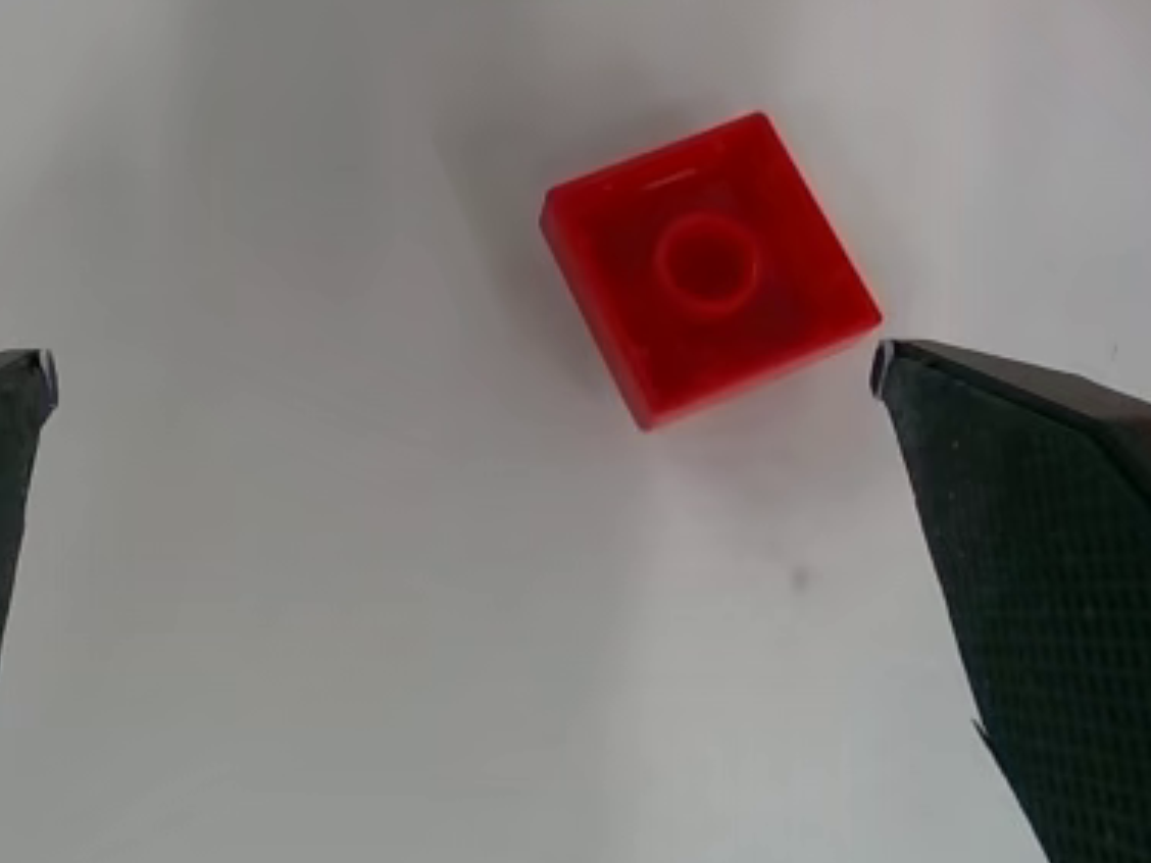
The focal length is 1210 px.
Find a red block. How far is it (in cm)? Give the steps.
Pixel: (708, 270)
Endpoints: (590, 320), (820, 205)
Span in the image = √((820 - 590)² + (320 - 205)²) = 257 px
Real span ≈ 3.4 cm
Depth = focal length × real span / span in the image = 1210 × 3.4 / 257 = 16.0 cm
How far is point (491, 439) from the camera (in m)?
0.160
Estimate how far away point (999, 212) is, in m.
0.171
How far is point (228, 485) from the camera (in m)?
0.157
